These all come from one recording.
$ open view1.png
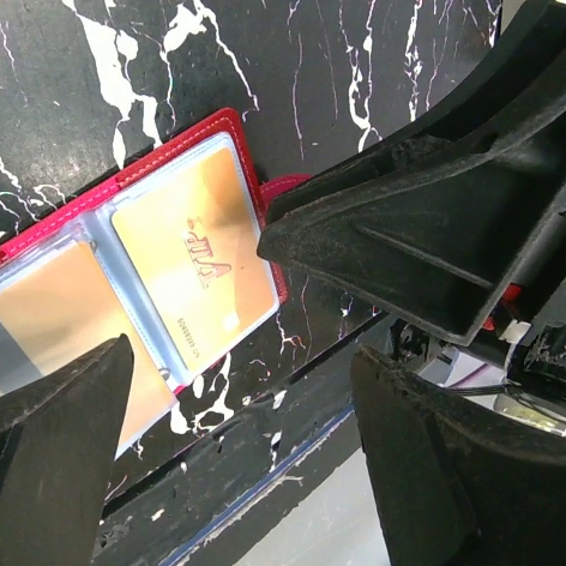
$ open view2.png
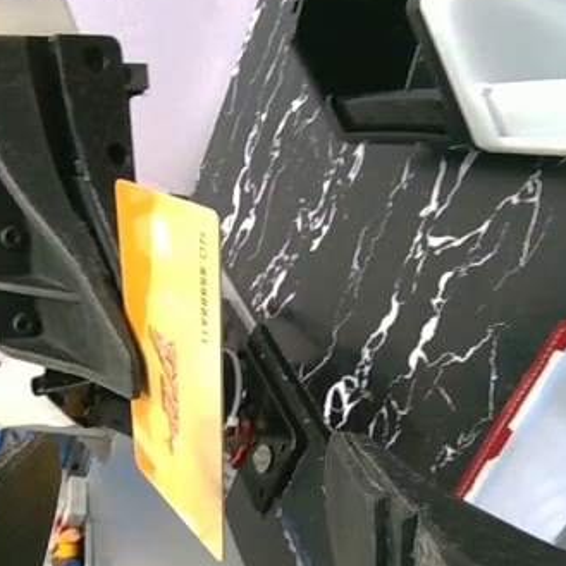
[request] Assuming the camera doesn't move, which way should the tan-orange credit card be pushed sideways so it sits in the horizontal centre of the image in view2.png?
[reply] Right.
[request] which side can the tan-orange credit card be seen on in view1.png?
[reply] Left.
